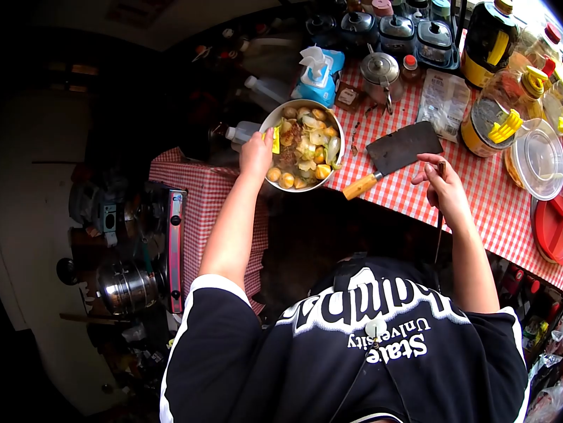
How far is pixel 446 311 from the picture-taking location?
0.598 ft

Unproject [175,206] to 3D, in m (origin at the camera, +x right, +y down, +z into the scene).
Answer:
(-0.498, -0.024, 0.935)

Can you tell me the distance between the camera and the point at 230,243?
34.6cm

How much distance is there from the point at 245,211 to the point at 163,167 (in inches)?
38.36

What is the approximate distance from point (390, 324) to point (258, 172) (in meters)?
0.34

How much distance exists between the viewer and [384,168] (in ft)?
1.47

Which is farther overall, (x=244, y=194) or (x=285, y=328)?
(x=244, y=194)

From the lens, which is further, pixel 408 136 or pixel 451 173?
pixel 408 136

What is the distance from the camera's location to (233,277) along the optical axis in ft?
1.08

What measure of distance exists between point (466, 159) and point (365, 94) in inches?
11.57

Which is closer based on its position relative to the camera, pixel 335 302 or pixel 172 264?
pixel 335 302

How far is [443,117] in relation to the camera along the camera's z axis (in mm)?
350

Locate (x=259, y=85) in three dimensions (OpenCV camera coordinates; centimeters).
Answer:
(-7.5, -41.8, 62.7)

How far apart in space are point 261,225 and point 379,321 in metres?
1.13

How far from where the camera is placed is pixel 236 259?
0.34 m

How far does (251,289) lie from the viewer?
1.34m

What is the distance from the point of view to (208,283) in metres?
0.28

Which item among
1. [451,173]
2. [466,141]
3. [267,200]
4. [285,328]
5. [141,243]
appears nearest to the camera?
[285,328]

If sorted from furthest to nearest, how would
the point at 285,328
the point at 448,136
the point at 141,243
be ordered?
the point at 141,243, the point at 448,136, the point at 285,328

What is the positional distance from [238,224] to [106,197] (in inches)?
133.74

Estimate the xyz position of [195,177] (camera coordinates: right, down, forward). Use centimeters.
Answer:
(-40.4, -16.0, 94.5)

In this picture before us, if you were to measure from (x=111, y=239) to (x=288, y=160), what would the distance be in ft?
10.51

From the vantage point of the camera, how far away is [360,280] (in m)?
0.33
